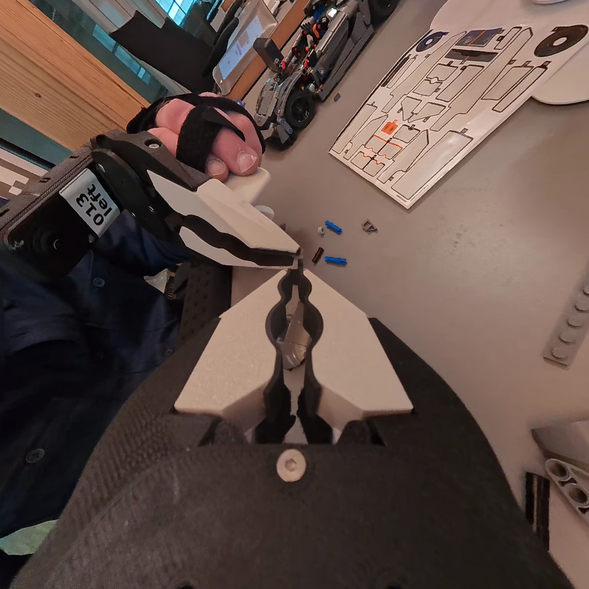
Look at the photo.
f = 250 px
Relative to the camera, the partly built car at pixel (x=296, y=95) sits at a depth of 13.4 inches.
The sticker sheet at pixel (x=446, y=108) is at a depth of 8.1 inches.
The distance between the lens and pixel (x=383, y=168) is 8.9 inches.
